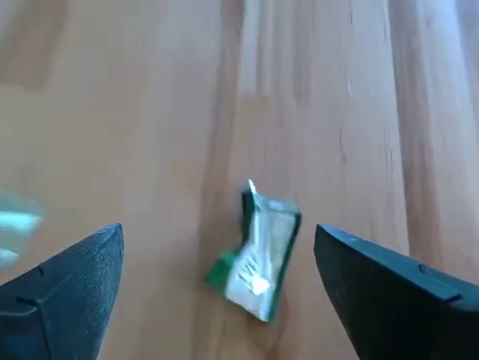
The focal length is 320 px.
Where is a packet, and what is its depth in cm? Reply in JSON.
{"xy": [260, 261], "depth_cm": 13.7}
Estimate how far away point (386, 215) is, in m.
0.153
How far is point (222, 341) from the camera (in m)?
0.129
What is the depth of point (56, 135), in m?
0.151
